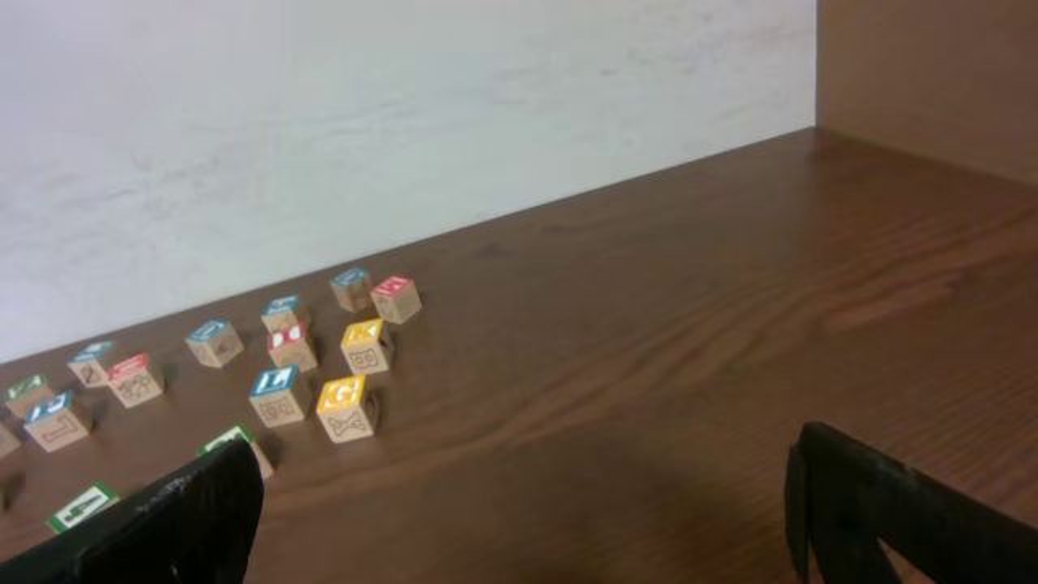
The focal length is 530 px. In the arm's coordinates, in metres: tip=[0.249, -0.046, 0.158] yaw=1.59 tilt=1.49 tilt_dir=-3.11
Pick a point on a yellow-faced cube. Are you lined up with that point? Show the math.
Yellow-faced cube: pixel (347, 404)
Where the gripper would land, going straight down: below the image
Error right in the image: about -0.142 m
Error up in the image: about 0.201 m
Image right, in the arm's axes = (cos(yaw), sin(yaw)) = (cos(1.59), sin(1.59)) = (-0.019, 1.000)
Image up, in the arm's axes = (-sin(yaw), cos(yaw)) = (-1.000, -0.019)
Move = error right * image right + error up * image up = -0.142 * (-0.019, 1.000) + 0.201 * (-1.000, -0.019) = (-0.198, -0.146) m
Goal = tip + move = (0.249, -0.046) + (-0.198, -0.146) = (0.051, -0.192) m
Distance to move = sqrt((-0.198)^2 + (-0.146)^2) = 0.246 m
Lined up (within 0.02 m)? 0.246 >= 0.02, so no
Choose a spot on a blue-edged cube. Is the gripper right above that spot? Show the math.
Blue-edged cube: pixel (279, 396)
Where the gripper would land, going straight down: below the image
Error right in the image: about -0.203 m
Error up in the image: about 0.226 m
Image right, in the arm's axes = (cos(yaw), sin(yaw)) = (cos(1.59), sin(1.59)) = (-0.019, 1.000)
Image up, in the arm's axes = (-sin(yaw), cos(yaw)) = (-1.000, -0.019)
Move = error right * image right + error up * image up = -0.203 * (-0.019, 1.000) + 0.226 * (-1.000, -0.019) = (-0.222, -0.207) m
Goal = tip + move = (0.249, -0.046) + (-0.222, -0.207) = (0.027, -0.253) m
Distance to move = sqrt((-0.222)^2 + (-0.207)^2) = 0.304 m
Lined up (within 0.02 m)? 0.304 >= 0.02, so no
